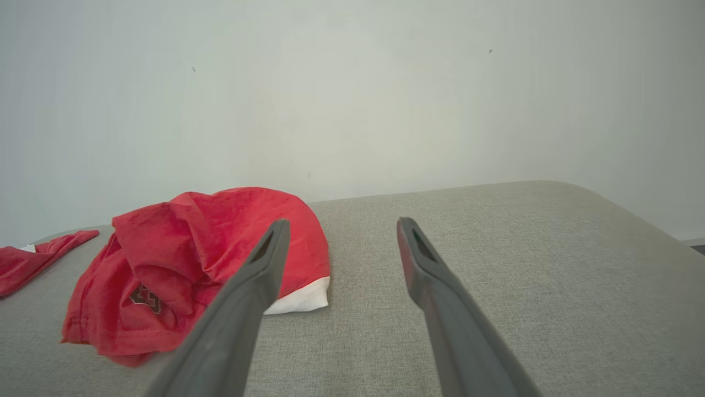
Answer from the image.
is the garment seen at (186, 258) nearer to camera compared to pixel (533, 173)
yes

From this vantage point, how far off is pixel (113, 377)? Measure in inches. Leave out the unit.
8.2

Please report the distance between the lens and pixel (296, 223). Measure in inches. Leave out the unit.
10.7

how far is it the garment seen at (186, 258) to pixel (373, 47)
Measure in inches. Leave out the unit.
19.0

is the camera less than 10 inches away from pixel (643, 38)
no

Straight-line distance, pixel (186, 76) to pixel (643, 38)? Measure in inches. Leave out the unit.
34.6

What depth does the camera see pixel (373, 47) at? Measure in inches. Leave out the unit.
19.7

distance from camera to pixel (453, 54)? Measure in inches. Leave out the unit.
19.7

